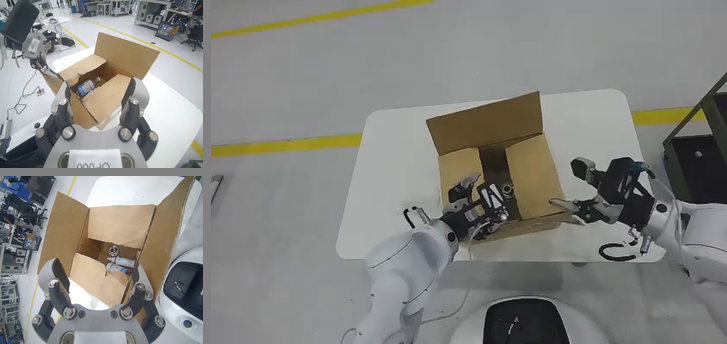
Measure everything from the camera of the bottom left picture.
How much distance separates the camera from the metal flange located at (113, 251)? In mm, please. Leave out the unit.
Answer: 376
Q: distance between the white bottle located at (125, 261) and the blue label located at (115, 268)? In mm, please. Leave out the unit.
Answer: 53
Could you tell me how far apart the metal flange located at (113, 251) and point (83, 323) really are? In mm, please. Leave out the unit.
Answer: 346
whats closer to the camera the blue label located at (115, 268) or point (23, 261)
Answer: blue label located at (115, 268)
